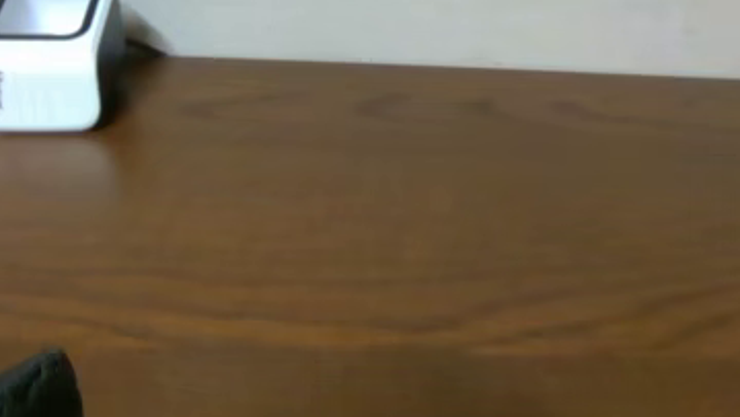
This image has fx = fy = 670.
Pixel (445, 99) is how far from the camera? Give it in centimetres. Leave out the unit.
54.8
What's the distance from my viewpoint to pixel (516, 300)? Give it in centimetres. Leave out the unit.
35.5
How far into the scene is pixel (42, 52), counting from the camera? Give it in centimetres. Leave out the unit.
45.4
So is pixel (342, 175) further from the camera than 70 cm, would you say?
No.
